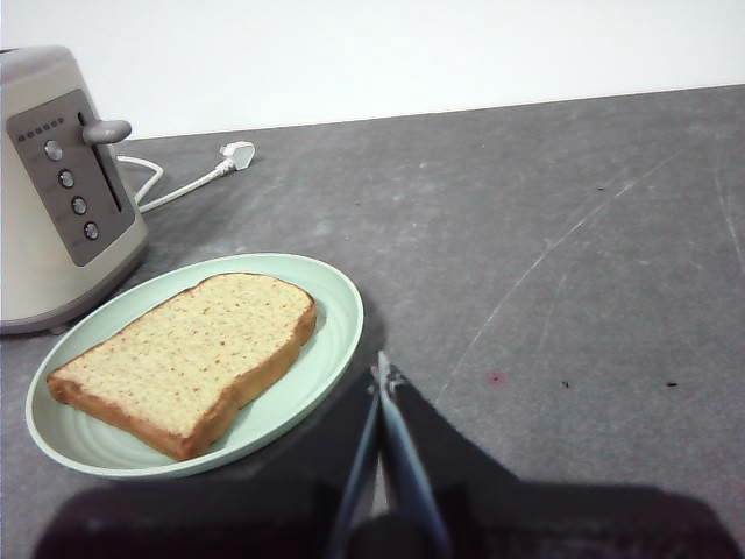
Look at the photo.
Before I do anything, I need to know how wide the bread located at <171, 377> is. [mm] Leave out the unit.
135
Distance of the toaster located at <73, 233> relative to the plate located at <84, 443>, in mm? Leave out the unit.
160
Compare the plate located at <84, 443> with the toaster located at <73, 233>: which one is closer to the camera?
plate
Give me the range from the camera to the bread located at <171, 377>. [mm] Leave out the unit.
297
